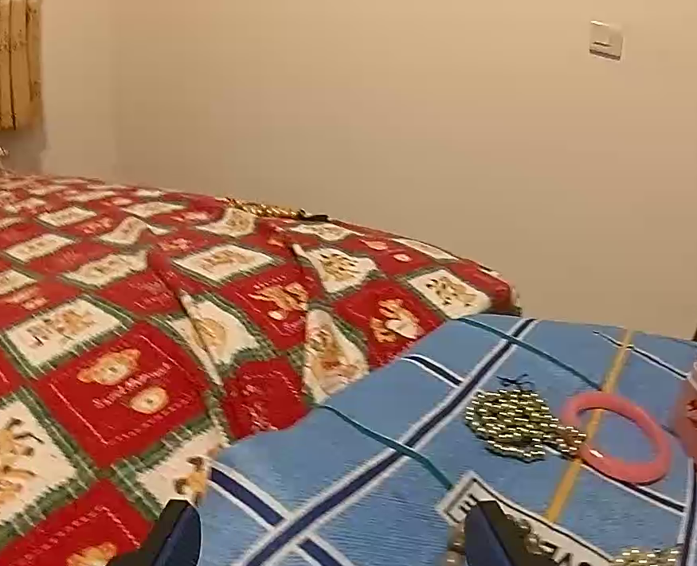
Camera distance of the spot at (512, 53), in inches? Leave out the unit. 47.8
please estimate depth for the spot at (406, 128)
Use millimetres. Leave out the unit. 1435
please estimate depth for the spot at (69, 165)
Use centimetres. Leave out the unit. 193.2
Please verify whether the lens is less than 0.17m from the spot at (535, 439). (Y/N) N
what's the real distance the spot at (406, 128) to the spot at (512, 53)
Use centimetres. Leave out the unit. 39.8
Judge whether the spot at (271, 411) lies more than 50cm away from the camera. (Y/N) N
